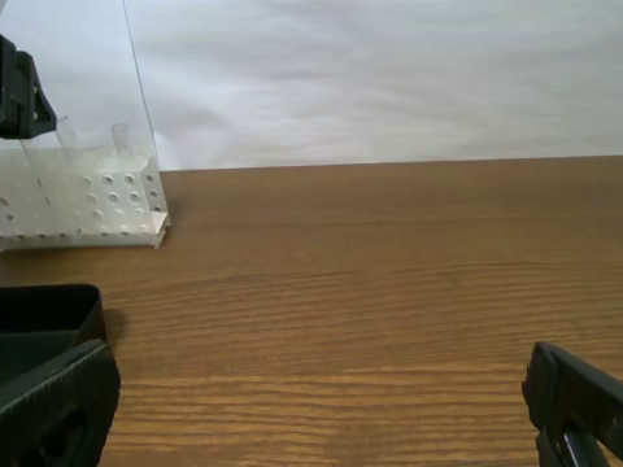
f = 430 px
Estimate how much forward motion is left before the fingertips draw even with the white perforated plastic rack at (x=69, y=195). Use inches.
11.7 inches.
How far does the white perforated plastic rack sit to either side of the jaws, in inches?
10.9 inches left.
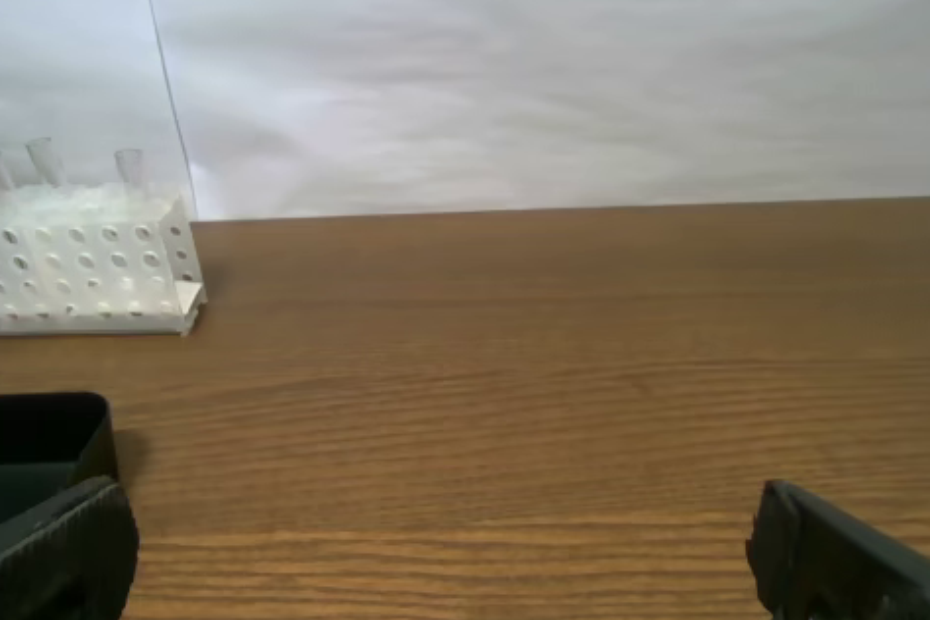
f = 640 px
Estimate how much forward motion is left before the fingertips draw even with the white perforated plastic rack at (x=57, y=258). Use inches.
11.6 inches.
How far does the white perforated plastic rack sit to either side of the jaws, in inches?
10.9 inches left.
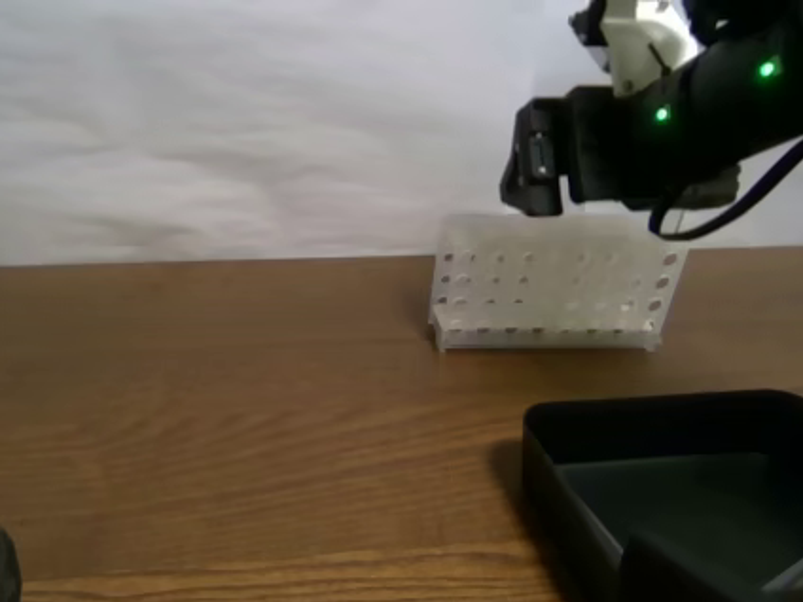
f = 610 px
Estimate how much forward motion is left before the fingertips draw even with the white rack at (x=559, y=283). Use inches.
14.5 inches.
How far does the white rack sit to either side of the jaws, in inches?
6.9 inches right.
